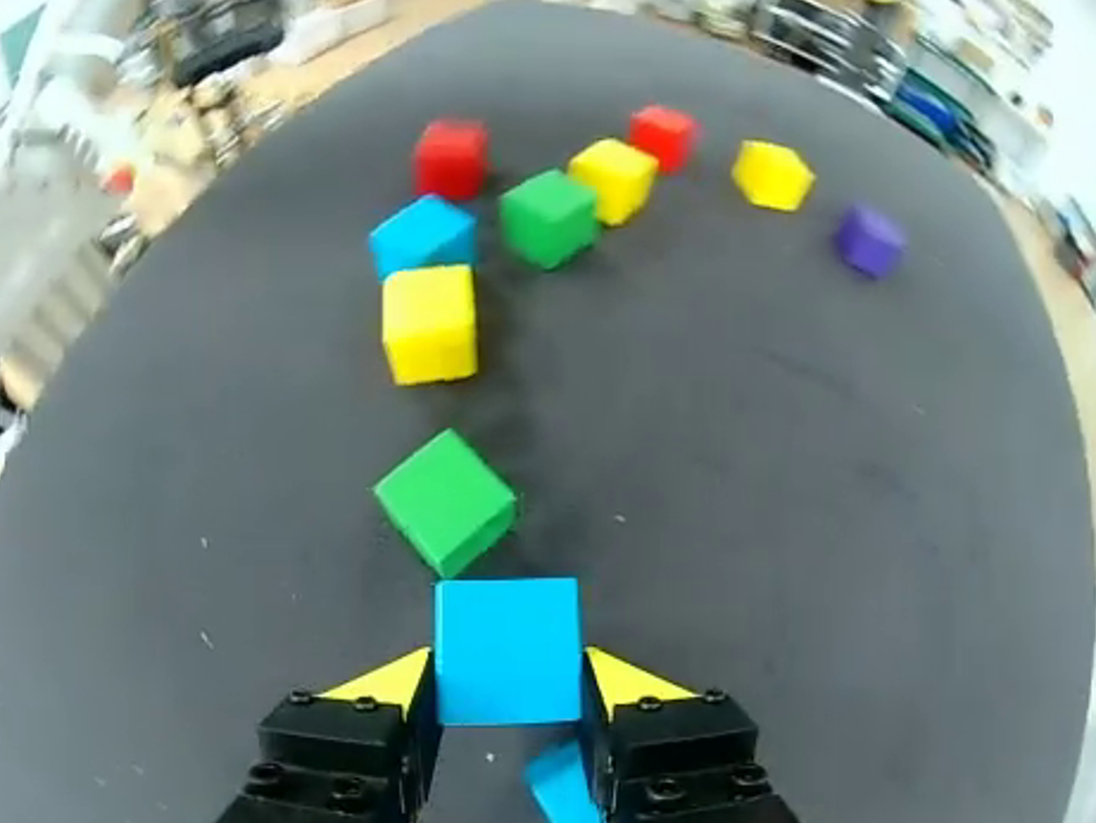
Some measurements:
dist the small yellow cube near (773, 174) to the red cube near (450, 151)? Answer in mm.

Approximately 182 mm.

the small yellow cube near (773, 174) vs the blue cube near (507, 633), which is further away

The small yellow cube.

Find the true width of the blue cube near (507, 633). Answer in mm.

Approximately 32 mm.

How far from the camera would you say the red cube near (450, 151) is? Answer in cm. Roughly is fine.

Approximately 21 cm.

